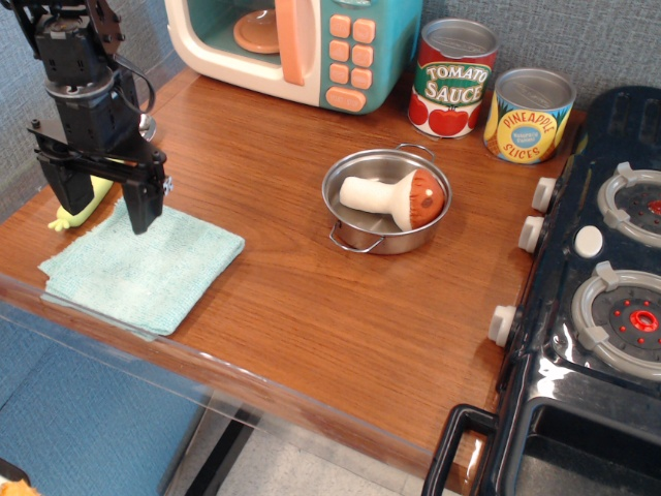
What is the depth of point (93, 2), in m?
0.340
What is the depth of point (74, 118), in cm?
39.0
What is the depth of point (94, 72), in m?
0.369
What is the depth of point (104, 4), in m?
0.359
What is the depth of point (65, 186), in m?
0.440
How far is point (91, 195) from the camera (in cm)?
47.2
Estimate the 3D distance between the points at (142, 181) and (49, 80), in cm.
8.1
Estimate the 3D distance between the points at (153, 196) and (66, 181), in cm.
6.7
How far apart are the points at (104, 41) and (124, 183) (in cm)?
9.2
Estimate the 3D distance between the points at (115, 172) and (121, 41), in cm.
8.4
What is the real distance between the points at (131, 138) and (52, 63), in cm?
7.1
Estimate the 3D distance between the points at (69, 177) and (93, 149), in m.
0.051
